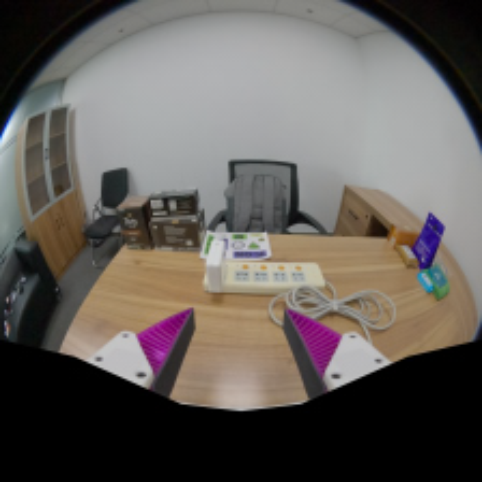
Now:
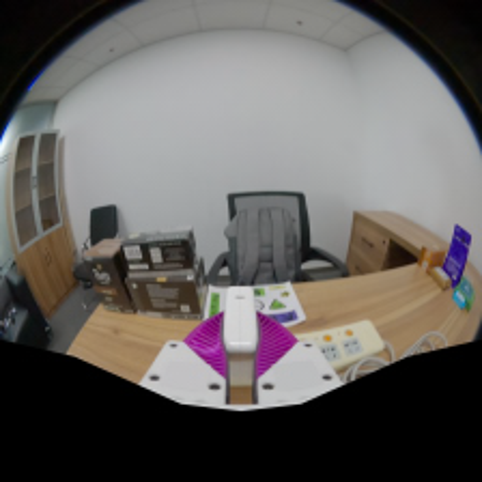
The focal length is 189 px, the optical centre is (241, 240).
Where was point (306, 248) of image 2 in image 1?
[294, 212]
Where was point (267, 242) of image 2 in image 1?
[259, 203]
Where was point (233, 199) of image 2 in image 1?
[233, 165]
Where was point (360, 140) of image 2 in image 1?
[360, 122]
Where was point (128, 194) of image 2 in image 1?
[138, 158]
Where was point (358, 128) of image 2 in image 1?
[359, 110]
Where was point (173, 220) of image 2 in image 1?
[179, 181]
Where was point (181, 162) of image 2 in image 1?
[189, 130]
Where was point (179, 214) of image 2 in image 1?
[185, 175]
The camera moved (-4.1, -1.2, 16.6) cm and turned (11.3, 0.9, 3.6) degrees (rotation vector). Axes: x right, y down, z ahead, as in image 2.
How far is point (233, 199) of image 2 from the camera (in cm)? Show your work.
In image 1: (233, 165)
Lens distortion: small
With the camera's turn undone = (233, 165) rotated by (-11.3, -0.9, -3.6) degrees = (227, 206)
Disparity in y = 206 - 199 = 7 px, too small to triangulate
Depth ~ 93.7 cm
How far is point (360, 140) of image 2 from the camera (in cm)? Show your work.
In image 1: (360, 122)
Lens distortion: too large to triangulate
Depth ~ 126.4 cm
